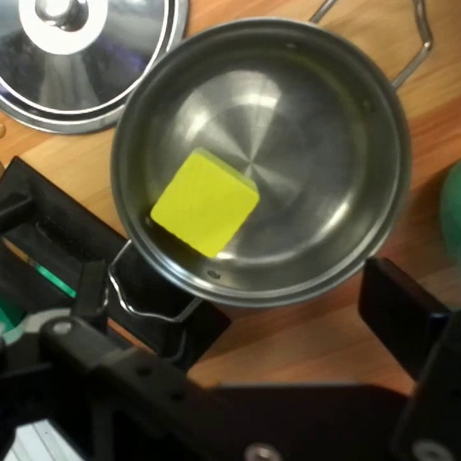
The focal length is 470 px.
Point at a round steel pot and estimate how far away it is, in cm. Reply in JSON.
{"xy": [316, 159], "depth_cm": 20.1}
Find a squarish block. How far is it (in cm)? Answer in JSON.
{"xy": [206, 205], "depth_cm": 19.0}
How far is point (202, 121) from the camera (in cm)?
20.4
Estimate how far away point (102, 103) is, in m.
0.208
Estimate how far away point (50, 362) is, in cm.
10.6
